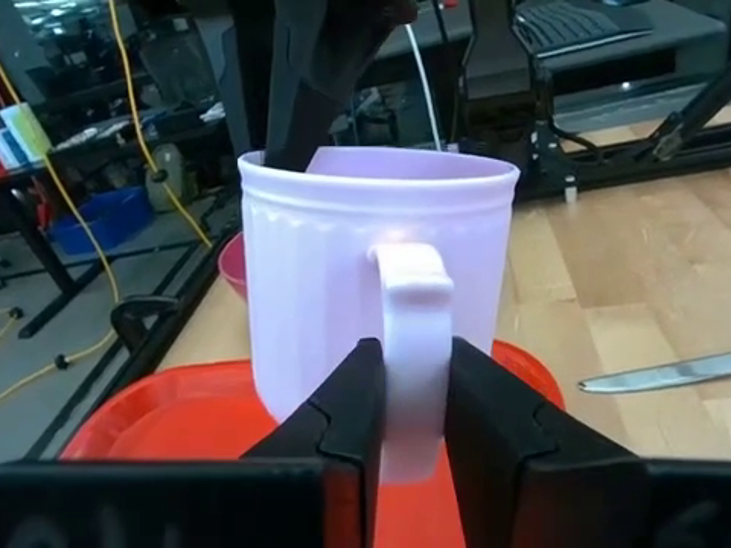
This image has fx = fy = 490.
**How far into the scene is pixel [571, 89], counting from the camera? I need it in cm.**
76.6 cm from the camera.

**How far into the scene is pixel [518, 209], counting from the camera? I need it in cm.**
54.4 cm from the camera.

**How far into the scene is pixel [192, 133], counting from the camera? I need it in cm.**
168.2 cm from the camera.

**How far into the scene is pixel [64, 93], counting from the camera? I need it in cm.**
311.7 cm from the camera.

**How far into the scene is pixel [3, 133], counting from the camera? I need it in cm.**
178.6 cm from the camera.

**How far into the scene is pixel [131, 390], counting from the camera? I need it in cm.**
39.8 cm from the camera.

